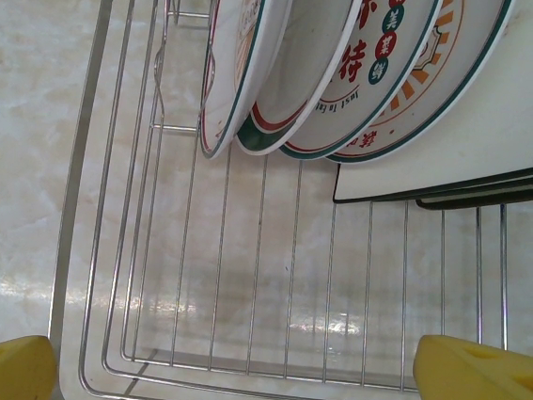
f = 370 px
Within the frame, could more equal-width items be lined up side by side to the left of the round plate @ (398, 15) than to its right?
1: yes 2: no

1: yes

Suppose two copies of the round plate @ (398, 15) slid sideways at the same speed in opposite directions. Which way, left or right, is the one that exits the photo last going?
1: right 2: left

2: left

